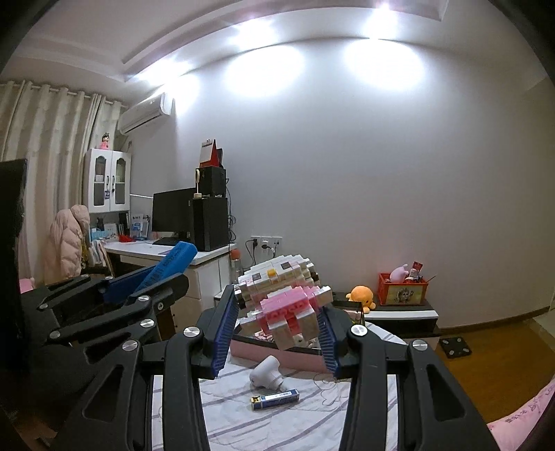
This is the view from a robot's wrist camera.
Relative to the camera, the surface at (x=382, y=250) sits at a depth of 1.36 meters.
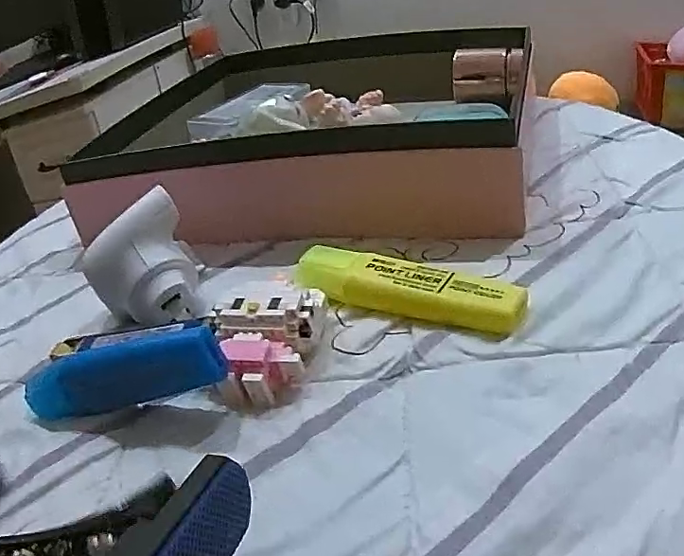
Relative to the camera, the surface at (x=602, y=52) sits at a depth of 1.22 meters.
